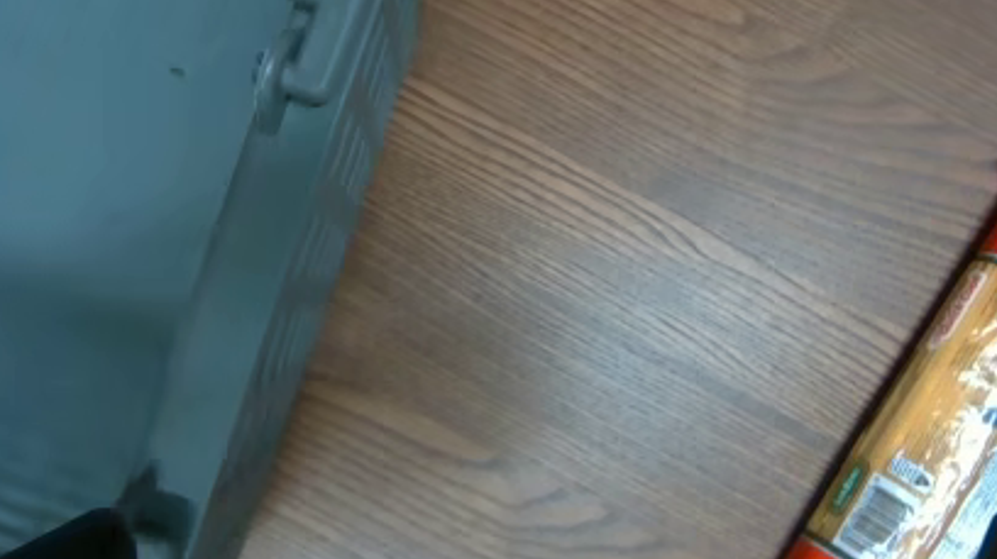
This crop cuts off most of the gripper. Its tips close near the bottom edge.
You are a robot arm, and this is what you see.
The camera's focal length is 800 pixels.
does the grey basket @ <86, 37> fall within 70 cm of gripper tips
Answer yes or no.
yes
